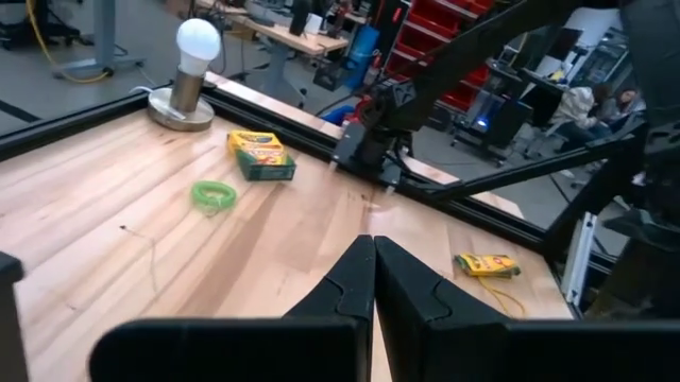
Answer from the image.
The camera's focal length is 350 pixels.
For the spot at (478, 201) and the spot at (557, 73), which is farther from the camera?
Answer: the spot at (557, 73)
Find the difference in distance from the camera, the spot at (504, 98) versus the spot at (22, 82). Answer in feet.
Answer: 5.7ft
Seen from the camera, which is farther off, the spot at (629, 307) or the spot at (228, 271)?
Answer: the spot at (228, 271)
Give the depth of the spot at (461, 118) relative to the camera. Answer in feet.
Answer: 12.8ft
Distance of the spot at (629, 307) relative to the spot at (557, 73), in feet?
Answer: 13.6ft
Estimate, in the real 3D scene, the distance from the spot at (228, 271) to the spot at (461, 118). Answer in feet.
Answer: 13.0ft
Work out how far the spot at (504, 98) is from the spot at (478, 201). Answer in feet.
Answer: 11.5ft
